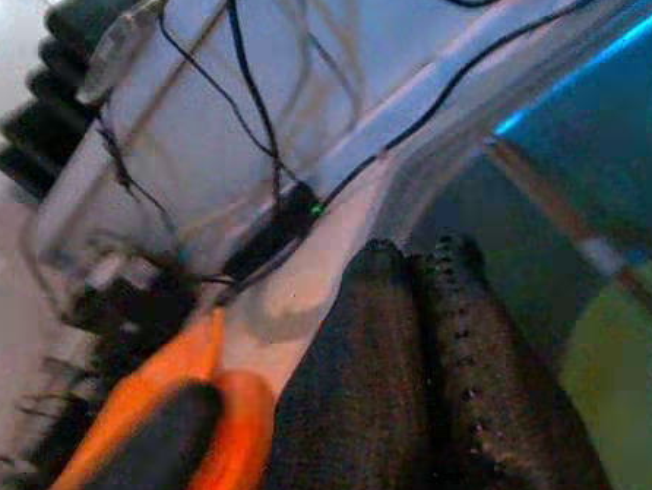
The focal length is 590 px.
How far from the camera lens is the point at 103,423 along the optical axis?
1.535 ft

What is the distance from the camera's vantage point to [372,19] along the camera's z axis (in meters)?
0.476

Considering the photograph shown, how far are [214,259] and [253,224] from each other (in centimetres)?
11.3

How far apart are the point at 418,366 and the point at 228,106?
1.802 ft

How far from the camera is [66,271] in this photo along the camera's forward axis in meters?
0.954

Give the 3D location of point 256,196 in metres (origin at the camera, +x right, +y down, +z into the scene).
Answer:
(-0.079, -0.056, 0.675)

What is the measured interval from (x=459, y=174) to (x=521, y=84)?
0.079 metres

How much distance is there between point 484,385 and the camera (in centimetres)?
6.3

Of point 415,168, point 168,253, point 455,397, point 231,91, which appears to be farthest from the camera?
point 168,253

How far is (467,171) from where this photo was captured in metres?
0.419

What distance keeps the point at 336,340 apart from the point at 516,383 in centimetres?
2.1

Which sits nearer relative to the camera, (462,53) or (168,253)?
(462,53)

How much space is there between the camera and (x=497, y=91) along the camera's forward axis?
0.435m

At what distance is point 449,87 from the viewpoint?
0.498m

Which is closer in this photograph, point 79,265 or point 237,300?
point 237,300

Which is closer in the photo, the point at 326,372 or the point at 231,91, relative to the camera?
the point at 326,372

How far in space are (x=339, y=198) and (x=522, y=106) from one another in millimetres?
231

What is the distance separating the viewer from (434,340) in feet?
0.234

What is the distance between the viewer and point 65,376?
796mm

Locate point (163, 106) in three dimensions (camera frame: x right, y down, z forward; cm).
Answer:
(-17.1, -14.7, 62.3)

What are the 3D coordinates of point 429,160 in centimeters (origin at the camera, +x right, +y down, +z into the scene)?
(8.3, -6.8, 46.3)

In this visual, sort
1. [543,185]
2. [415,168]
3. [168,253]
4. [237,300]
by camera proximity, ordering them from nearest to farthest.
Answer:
1. [543,185]
2. [415,168]
3. [237,300]
4. [168,253]

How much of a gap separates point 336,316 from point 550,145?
0.366m
